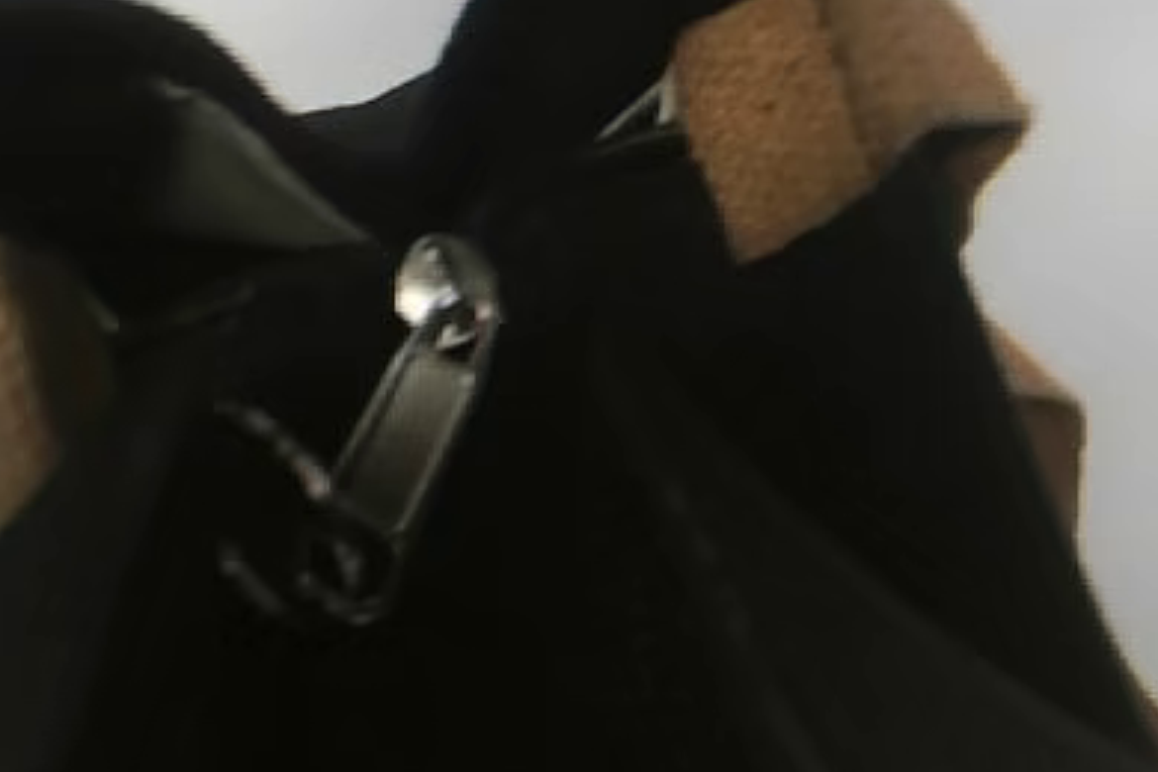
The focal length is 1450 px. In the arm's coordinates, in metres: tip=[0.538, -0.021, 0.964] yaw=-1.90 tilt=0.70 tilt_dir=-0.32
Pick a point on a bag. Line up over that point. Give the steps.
Bag: pixel (672, 672)
Spot straight below the gripper: (386, 540)
Error right in the image ≈ 0.016 m
Error up in the image ≈ -0.013 m
Image right, in the arm's axes = (cos(yaw), sin(yaw)) = (cos(-1.90), sin(-1.90)) = (-0.323, -0.946)
Image up, in the arm's axes = (-sin(yaw), cos(yaw)) = (0.946, -0.323)
Move = error right · image right + error up · image up = 0.016 · (-0.323, -0.946) + (-0.013) · (0.946, -0.323) = (-0.017, -0.011) m
Target = tip + move = (0.538, -0.021) + (-0.017, -0.011) = (0.521, -0.032) m
Distance to move = √((-0.017)² + (-0.011)²) = 0.02025 m
Lined up to begin with (within 0.02 m)? 0.02025 ≥ 0.02, so no
